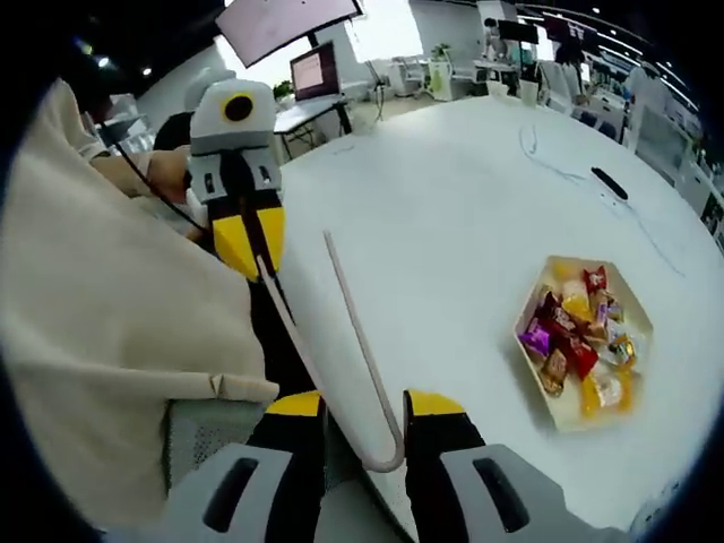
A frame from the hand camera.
Quick one: depth of the counter at (453,203), in centimeters? 35.1 centimetres
Quick one: depth of the spot at (416,88), in centimeters? 329.5 centimetres
Quick one: depth of the spot at (541,423), in centimeters? 15.1 centimetres
